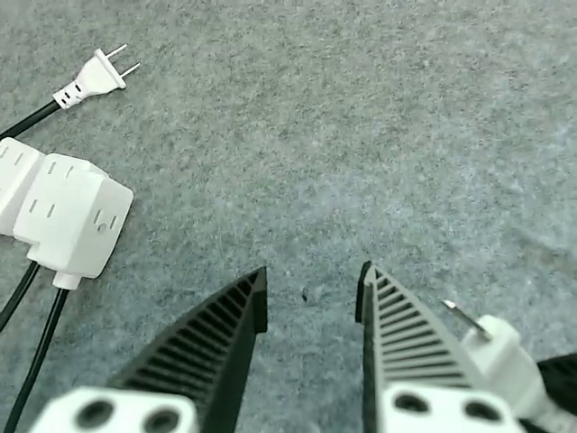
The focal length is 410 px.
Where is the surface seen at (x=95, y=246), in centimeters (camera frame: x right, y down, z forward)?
(-9.2, 1.7, 20.3)

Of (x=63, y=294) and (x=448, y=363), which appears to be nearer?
(x=448, y=363)

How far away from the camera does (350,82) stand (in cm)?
21.7

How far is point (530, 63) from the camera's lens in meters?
0.204

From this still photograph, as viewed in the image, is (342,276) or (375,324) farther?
(342,276)

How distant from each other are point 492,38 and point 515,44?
11 millimetres

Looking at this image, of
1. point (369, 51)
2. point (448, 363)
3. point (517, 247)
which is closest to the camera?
point (448, 363)

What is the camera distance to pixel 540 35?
0.683 feet

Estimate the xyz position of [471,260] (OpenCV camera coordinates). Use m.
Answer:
(0.083, 0.021, 0.180)

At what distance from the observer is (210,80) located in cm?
23.2

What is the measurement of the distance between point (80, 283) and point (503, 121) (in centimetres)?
22.3

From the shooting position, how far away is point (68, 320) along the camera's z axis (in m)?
0.204

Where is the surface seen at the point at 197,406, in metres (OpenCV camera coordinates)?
(-0.016, 0.037, 0.078)

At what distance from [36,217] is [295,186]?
124 mm

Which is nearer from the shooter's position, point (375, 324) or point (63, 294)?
point (375, 324)

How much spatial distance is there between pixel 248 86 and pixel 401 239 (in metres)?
0.117

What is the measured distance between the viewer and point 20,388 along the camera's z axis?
0.194 meters

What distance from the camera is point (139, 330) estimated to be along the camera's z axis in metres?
0.193

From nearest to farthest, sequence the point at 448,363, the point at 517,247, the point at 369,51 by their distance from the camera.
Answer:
the point at 448,363
the point at 517,247
the point at 369,51

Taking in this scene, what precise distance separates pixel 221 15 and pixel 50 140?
123mm

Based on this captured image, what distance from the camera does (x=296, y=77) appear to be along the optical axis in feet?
0.733

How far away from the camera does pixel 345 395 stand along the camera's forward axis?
169 mm

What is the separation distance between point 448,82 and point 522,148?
1.89 inches
